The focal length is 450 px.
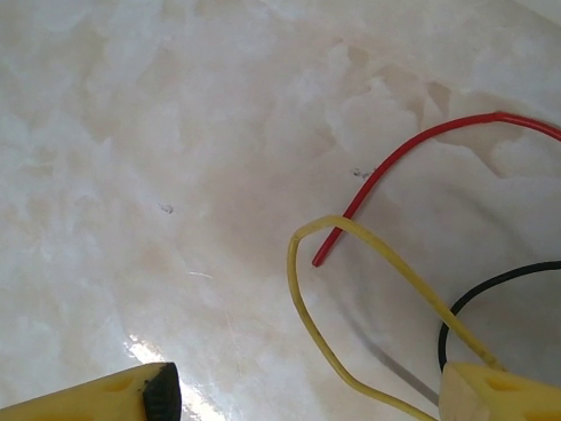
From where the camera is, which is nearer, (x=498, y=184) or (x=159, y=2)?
(x=498, y=184)

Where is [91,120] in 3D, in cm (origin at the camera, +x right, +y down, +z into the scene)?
(-8.6, -4.1, 21.1)

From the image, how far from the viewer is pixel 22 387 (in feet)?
0.649

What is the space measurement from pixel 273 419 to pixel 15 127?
0.590 ft

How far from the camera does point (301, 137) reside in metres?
0.184

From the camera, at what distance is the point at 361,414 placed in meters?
0.161

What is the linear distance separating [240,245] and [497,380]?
0.393ft

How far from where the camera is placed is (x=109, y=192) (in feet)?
0.666

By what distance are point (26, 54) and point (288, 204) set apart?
15.5cm

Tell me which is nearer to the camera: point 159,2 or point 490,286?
point 490,286

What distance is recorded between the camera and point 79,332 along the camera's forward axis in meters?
0.195

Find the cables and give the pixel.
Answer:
(502, 117)

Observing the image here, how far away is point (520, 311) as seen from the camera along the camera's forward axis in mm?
153

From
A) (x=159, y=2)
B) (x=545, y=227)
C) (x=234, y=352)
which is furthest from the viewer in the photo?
(x=159, y=2)

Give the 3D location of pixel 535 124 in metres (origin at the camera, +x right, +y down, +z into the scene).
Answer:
(0.094, -0.032, 0.160)

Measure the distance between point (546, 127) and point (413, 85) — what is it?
0.170 ft

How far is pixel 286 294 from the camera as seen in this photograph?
0.175 meters

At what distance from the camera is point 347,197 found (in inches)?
6.91
